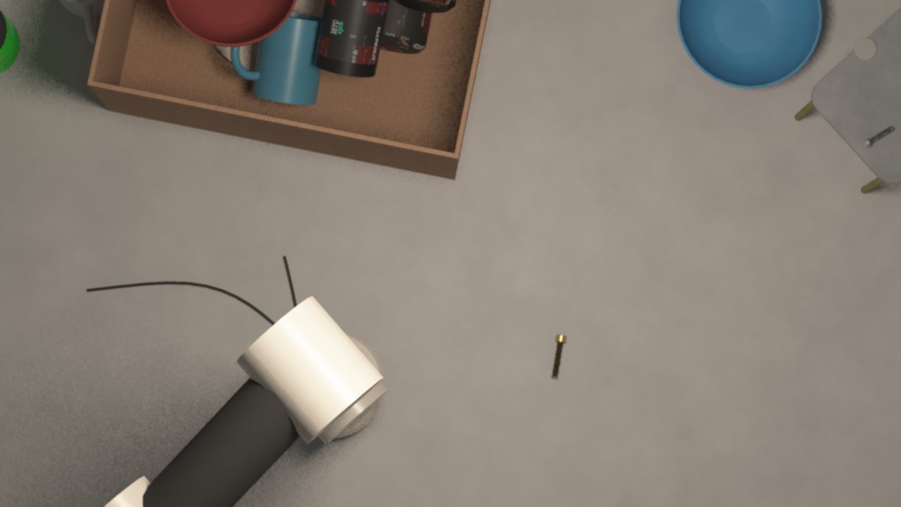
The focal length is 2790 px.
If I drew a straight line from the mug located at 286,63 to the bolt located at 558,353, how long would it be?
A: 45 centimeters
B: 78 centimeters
A
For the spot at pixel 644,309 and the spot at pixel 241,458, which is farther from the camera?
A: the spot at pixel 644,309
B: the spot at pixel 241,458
A
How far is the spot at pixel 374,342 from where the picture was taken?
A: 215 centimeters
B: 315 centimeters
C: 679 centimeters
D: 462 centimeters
B
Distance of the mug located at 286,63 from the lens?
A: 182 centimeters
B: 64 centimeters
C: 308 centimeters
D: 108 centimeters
C
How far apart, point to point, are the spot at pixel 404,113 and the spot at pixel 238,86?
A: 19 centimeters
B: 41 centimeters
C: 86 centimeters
A
